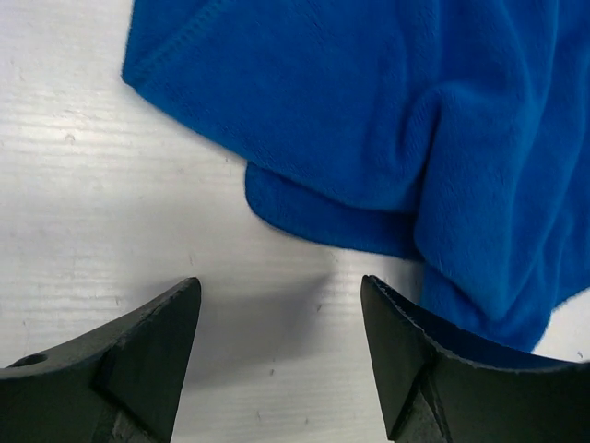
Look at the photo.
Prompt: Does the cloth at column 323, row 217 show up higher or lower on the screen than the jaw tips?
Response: Higher.

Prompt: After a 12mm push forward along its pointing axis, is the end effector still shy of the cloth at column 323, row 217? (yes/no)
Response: Yes.

